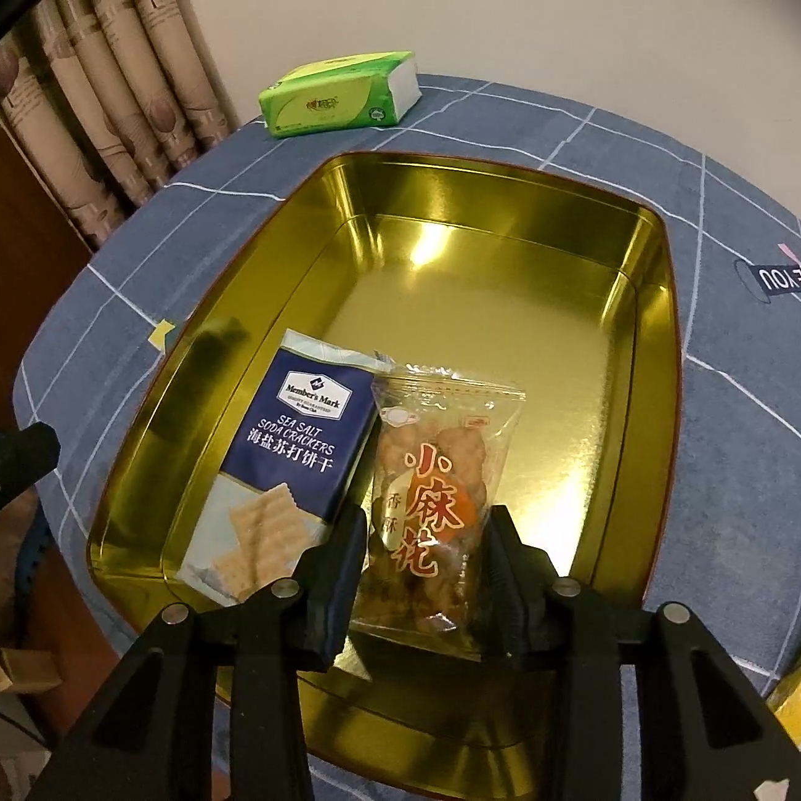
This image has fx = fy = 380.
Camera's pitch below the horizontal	64°
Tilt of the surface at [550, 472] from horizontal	1°
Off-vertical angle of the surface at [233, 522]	87°
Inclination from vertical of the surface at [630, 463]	2°
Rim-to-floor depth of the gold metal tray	0.045 m
